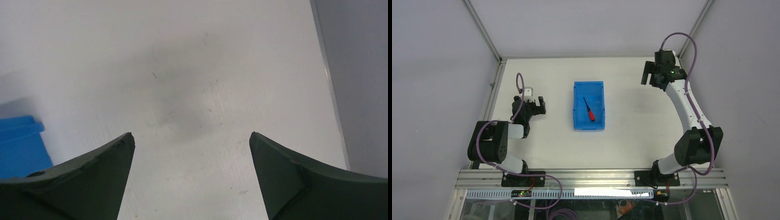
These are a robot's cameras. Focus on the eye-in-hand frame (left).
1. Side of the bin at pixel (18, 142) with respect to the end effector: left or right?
left
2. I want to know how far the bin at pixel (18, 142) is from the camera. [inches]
10.7 in
